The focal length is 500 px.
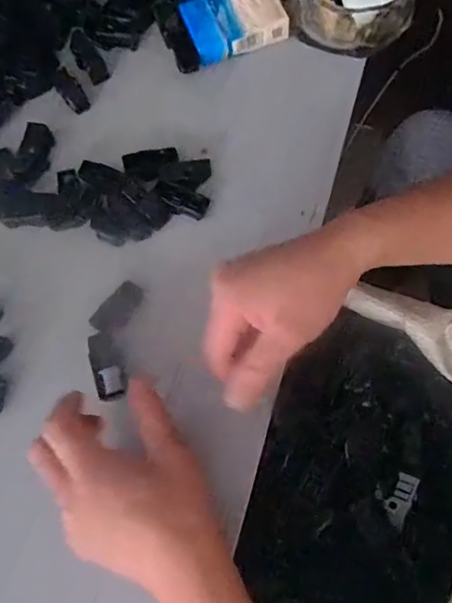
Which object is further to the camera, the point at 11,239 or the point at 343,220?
the point at 11,239

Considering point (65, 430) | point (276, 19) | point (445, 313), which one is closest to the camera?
point (65, 430)

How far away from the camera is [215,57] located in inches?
19.00

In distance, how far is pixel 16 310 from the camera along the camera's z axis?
0.410 meters

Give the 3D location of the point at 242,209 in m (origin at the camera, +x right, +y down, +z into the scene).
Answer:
(0.015, -0.075, 0.433)

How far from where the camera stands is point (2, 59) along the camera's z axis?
488 millimetres

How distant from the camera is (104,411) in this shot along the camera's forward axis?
360 millimetres

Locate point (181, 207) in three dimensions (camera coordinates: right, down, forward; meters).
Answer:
(-0.036, -0.076, 0.429)

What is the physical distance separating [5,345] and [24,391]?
1.56 inches

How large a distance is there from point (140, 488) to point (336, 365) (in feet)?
0.680

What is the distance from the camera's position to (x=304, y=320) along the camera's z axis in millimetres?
313

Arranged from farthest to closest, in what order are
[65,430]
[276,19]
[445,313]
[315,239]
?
[276,19] > [445,313] > [315,239] > [65,430]

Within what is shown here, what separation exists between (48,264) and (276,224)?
0.192 metres

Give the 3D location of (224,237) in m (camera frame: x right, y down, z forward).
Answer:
(0.000, -0.051, 0.425)

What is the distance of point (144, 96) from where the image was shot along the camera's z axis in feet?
1.588

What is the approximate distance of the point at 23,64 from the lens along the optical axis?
1.617 feet

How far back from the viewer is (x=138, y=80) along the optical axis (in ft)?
1.608

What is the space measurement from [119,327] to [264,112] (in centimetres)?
24.0

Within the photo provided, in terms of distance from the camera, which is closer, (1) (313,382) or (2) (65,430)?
(2) (65,430)

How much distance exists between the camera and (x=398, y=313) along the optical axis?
40.5 centimetres

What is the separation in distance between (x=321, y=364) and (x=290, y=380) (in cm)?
3.1

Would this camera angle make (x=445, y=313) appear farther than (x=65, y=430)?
Yes

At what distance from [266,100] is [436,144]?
15.7cm
